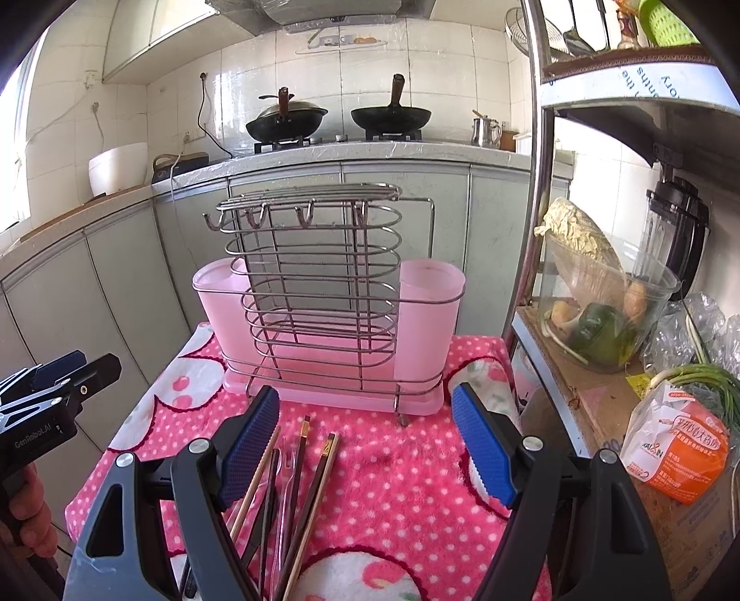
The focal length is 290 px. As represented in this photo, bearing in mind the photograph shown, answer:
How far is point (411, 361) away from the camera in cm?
26.9

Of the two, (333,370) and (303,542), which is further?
(333,370)

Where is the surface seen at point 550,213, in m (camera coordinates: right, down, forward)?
(0.250, -0.139, 0.317)

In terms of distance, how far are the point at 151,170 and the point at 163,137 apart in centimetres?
46.1

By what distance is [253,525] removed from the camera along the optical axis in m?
0.19

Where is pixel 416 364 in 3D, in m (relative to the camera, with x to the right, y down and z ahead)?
(0.046, 0.049, 0.270)

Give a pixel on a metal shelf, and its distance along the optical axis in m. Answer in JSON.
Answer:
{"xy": [601, 407], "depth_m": 0.244}

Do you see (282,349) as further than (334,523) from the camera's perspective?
Yes

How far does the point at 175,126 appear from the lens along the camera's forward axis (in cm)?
107.9

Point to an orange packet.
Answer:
(680, 457)

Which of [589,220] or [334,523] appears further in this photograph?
[589,220]

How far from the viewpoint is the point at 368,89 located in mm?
1040

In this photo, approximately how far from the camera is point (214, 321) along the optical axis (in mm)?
280

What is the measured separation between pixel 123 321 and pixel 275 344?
82.1cm

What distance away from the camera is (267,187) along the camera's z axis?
0.81m

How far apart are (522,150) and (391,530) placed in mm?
1061

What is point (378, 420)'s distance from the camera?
310 millimetres

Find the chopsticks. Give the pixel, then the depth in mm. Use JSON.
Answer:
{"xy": [319, 481], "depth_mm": 236}

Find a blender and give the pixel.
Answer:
(680, 231)

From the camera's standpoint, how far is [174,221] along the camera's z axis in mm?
862

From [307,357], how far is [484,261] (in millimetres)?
763
